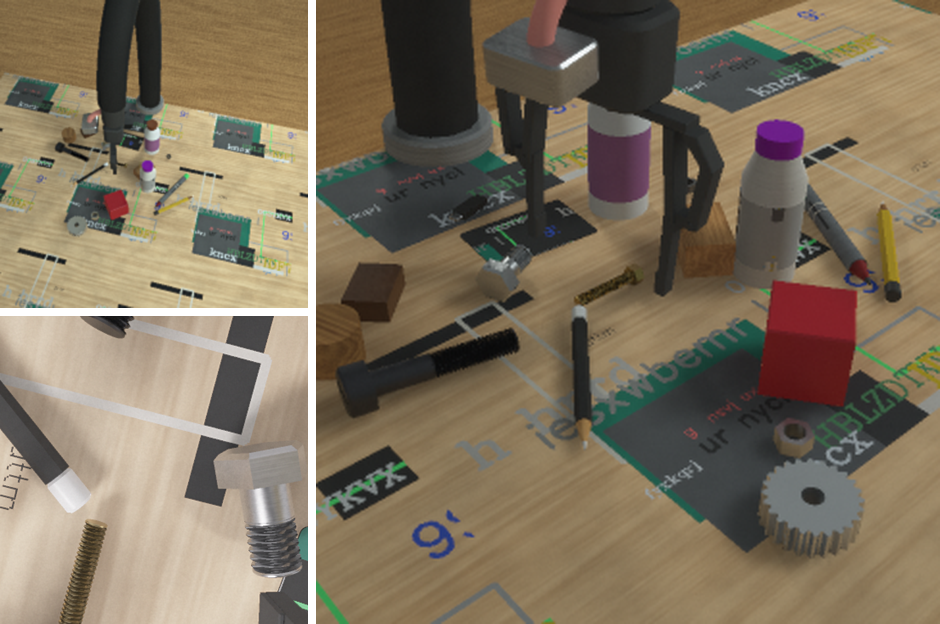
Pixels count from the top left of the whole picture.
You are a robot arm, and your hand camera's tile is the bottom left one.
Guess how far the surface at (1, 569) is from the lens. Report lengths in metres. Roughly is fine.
0.17m
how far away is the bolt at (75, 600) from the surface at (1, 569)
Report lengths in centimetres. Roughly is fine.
3cm
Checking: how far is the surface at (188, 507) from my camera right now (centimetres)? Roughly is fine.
18cm
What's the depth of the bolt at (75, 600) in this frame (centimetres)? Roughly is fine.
16cm
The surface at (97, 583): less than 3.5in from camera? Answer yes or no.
no
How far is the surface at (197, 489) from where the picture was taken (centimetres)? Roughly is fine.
18cm
